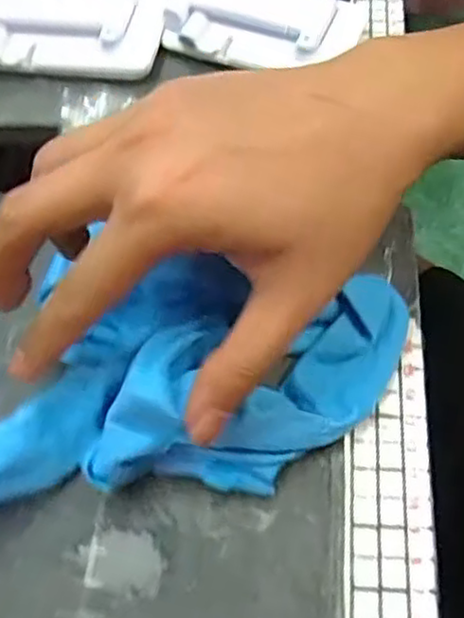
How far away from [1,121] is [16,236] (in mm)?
162

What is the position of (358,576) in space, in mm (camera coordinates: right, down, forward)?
(46, 94, 259)

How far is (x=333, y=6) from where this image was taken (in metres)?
0.36

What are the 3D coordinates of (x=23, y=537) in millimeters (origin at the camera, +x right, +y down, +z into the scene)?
(-75, 81, 281)

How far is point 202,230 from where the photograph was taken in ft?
0.71

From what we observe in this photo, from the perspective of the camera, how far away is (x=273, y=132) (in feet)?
0.72

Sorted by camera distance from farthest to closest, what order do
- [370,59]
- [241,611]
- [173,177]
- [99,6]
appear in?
[99,6], [241,611], [370,59], [173,177]

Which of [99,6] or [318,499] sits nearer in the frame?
[318,499]

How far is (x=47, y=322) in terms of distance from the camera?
24.6 cm

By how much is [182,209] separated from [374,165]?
0.07 meters

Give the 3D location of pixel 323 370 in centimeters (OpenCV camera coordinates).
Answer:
(3.8, 2.4, 28.0)

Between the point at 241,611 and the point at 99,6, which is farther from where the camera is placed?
the point at 99,6

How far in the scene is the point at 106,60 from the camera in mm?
366

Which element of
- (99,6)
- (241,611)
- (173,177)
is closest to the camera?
(173,177)

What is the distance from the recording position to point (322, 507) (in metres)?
0.27

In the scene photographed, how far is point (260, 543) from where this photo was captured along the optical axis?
0.880ft

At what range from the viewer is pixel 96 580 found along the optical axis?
0.27m

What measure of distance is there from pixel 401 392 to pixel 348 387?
0.02m

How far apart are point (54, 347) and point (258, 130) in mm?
103

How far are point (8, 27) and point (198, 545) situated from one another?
29.4cm

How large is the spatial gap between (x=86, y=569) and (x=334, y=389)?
10.9 centimetres

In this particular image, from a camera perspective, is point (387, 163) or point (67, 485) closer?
point (387, 163)

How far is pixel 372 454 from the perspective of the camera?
27.5 cm
